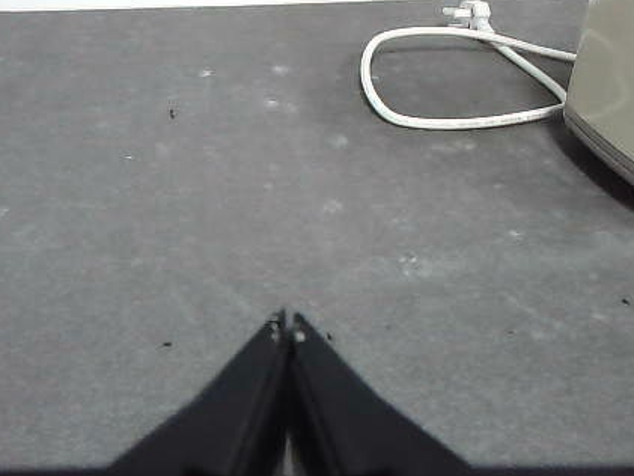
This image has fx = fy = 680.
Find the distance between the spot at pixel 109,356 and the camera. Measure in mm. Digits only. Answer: 299
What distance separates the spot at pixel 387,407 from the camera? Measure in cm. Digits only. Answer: 9.6
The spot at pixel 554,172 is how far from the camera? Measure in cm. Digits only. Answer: 44.5
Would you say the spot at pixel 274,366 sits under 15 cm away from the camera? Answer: yep
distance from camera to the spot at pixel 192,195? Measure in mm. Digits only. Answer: 410
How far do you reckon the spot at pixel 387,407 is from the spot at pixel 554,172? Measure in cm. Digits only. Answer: 38.3
